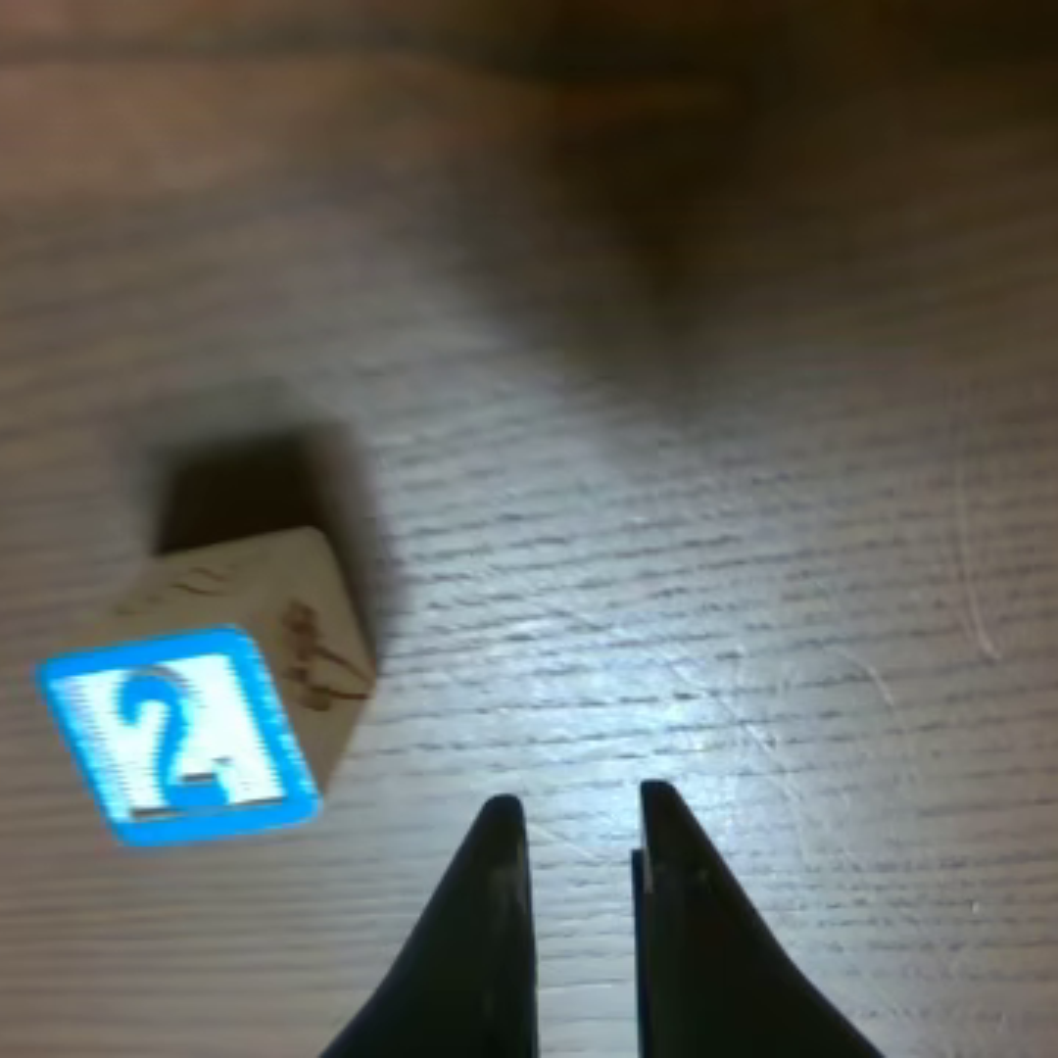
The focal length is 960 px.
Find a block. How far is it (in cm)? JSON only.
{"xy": [207, 686], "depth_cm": 11.7}
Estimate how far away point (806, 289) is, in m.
0.121
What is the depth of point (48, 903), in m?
0.175
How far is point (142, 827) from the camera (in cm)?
12.6
